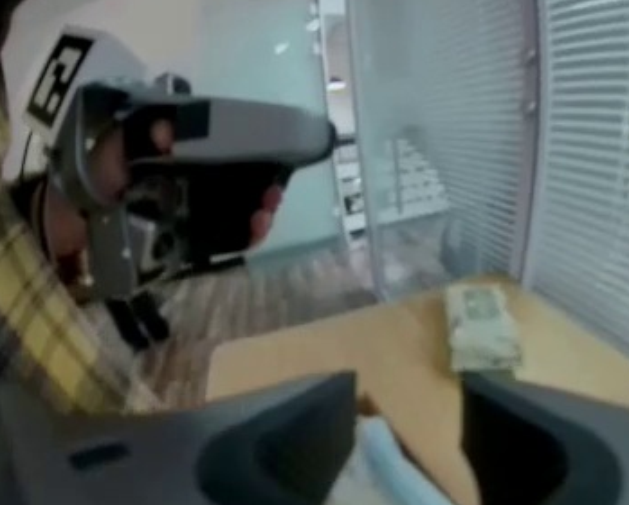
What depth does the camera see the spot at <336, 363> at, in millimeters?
413 mm
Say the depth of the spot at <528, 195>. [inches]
15.8 in
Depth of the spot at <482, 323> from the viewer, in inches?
12.9 in
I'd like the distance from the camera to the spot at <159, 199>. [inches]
6.7 in
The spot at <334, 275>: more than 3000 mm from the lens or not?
nope
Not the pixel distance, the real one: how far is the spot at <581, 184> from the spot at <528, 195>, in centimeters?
11.3 cm
